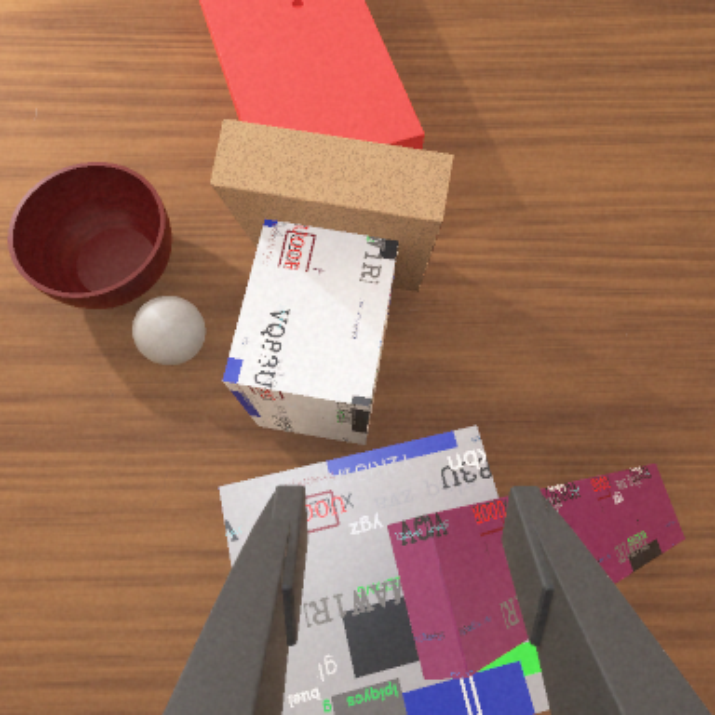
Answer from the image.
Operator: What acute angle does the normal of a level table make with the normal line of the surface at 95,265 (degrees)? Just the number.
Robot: 0
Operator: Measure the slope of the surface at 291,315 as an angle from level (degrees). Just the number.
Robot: 0
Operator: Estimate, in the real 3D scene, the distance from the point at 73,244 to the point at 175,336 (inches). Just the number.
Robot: 4.3
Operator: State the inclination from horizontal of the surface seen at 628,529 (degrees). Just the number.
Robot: 45
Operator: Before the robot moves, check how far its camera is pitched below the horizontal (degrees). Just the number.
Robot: 72
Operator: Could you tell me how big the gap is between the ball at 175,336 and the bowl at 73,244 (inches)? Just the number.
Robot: 0.3
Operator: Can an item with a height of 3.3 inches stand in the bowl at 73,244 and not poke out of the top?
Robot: no
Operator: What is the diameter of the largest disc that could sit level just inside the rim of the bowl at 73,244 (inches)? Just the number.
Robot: 3.2
